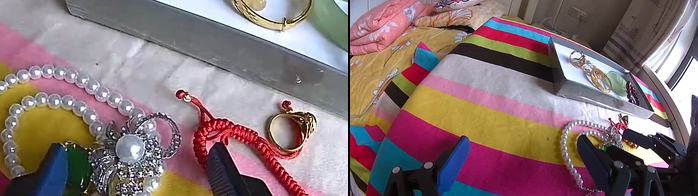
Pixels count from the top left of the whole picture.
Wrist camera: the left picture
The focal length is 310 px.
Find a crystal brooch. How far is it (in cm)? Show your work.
Pixel: (135, 150)
Edge pixels: (89, 157), (158, 178)
Size in the image = √((158 - 89)² + (178 - 157)²) = 72 px
True size ≈ 3.0 cm
Distance from the camera = focal length · true size / size in the image = 310 · 3.0 / 72 = 12.9 cm
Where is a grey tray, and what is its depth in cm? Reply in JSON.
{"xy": [185, 39], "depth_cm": 16.3}
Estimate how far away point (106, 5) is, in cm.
17.5
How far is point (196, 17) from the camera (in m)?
0.148
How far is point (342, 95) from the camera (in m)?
0.131
